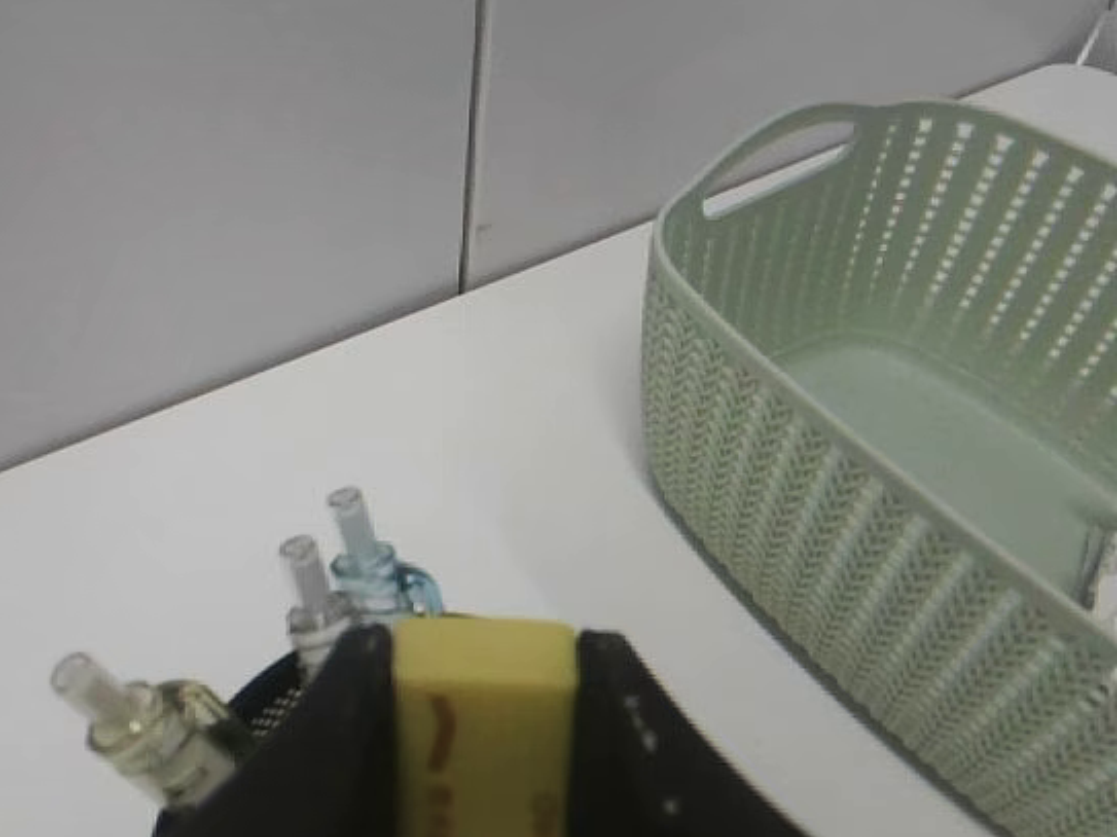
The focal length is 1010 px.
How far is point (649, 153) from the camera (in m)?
0.405
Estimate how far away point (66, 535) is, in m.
0.299
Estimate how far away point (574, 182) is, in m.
0.391
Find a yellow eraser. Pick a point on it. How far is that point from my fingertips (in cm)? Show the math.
Where the fingertips would meet: at (481, 734), depth ≈ 12.0 cm
Yellow eraser: at (484, 685), depth ≈ 10.2 cm
Forward = object depth - fingertip depth = 10.2 - 12.0 = -1.8 cm
Right of the fingertips ≈ 0.0 cm
Down from the fingertips ≈ -1.0 cm
Total distance = √(forward² + right² + down²) = √((-1.8)² + 0.0² + (-1.0)²) = 2.1 cm
